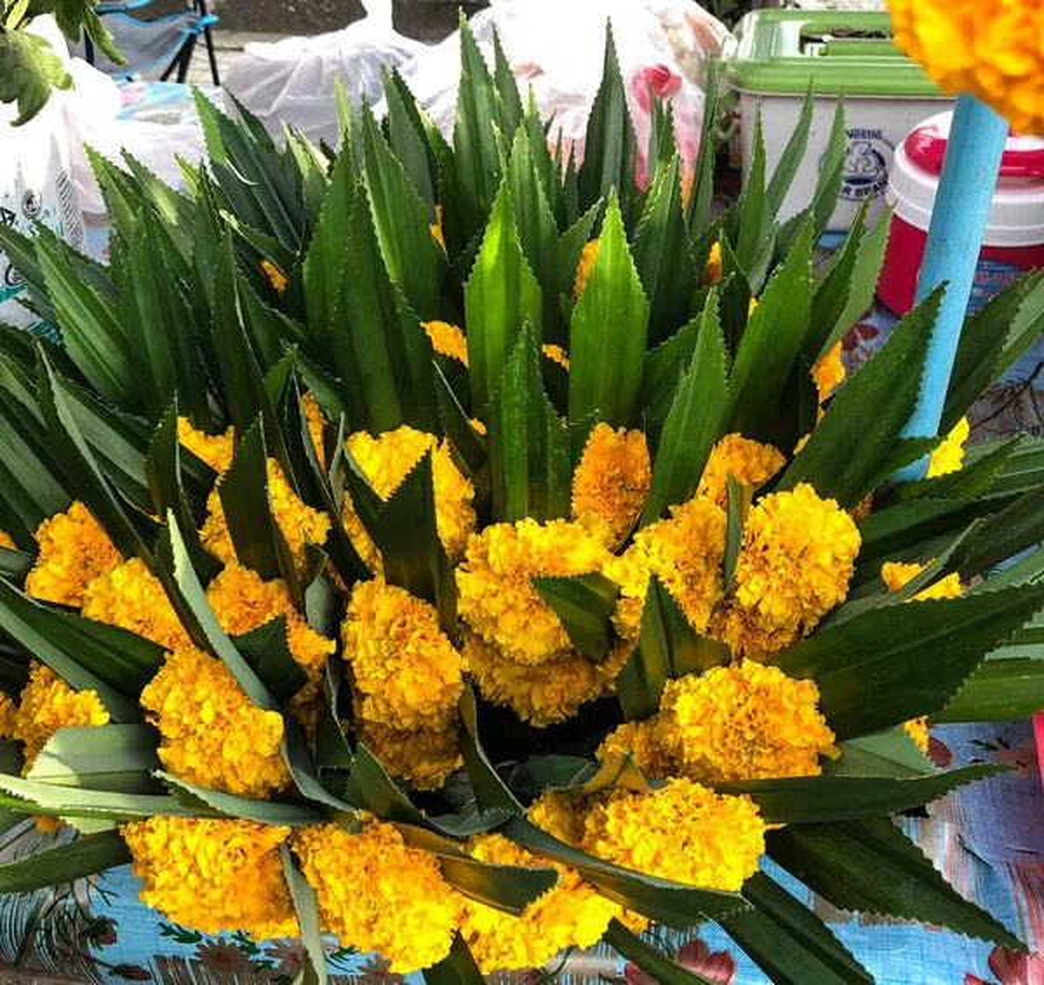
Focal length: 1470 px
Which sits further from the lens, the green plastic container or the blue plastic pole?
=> green plastic container
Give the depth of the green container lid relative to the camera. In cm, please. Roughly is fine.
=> 144
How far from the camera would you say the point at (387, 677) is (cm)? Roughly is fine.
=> 84
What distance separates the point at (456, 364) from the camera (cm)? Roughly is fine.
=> 96
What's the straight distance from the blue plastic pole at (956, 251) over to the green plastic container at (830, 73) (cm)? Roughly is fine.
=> 65
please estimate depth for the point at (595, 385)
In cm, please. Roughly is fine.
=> 92
